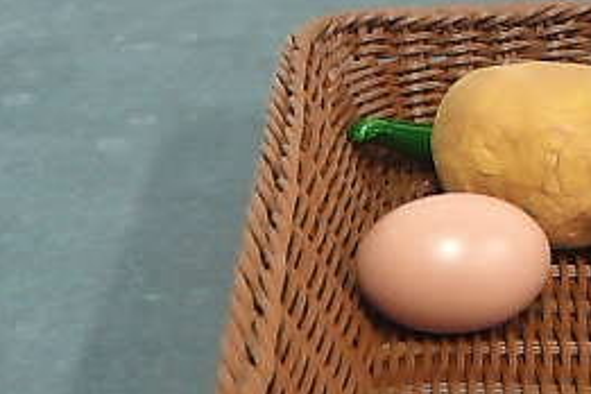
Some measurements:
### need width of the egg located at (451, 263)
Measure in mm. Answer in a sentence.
The egg located at (451, 263) is roughly 59 millimetres across.

